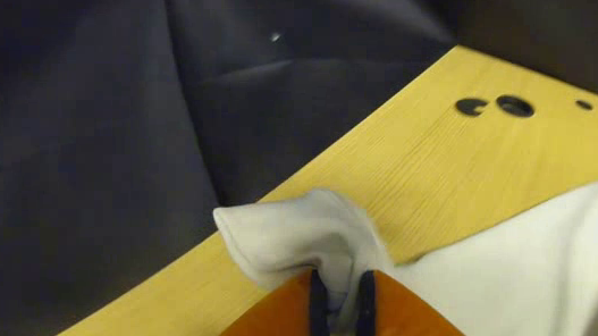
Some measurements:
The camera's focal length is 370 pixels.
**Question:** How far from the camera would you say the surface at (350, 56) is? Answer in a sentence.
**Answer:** From the viewpoint of this photo, the surface at (350, 56) is 596mm away.

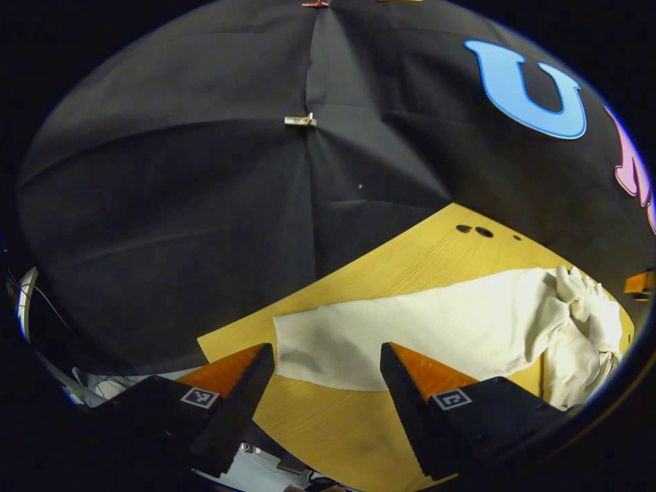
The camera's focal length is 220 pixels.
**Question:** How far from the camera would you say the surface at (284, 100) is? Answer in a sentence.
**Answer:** From the viewpoint of this photo, the surface at (284, 100) is 471mm away.

